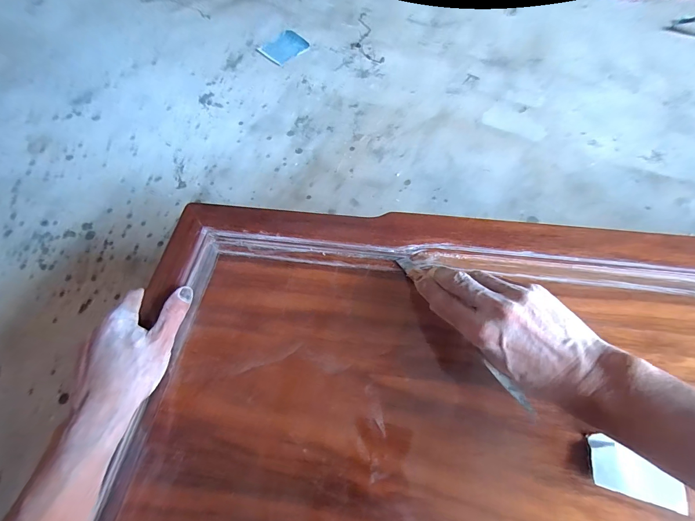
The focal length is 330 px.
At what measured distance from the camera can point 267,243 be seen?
0.39 meters

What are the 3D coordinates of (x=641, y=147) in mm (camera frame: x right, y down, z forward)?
(658, -252, 730)

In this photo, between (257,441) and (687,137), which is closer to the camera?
(257,441)

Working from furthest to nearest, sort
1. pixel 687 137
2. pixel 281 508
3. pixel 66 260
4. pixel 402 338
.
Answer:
pixel 687 137 > pixel 66 260 > pixel 402 338 > pixel 281 508

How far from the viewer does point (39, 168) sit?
75.9 cm

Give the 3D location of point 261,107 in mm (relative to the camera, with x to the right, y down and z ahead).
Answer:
(-223, -398, 846)

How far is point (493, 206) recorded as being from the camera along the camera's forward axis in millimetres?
683

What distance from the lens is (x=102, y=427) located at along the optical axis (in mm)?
259

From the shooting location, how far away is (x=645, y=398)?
213 millimetres

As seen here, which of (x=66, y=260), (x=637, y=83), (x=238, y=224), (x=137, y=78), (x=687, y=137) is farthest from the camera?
(x=137, y=78)

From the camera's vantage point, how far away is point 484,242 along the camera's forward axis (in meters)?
0.37

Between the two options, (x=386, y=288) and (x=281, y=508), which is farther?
(x=386, y=288)

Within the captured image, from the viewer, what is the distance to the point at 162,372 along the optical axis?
0.32 meters

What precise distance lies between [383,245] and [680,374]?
0.30 m

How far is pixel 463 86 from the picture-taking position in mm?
853

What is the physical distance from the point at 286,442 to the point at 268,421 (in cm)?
2.4

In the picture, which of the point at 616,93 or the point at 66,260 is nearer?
the point at 66,260

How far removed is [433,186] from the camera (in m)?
0.72

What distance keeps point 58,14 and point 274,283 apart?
4.300 ft

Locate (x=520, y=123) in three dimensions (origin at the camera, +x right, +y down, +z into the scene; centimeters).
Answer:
(41.5, -33.0, 78.6)

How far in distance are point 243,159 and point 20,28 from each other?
903mm

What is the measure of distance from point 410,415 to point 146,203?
2.321 feet

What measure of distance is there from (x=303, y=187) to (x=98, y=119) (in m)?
0.57
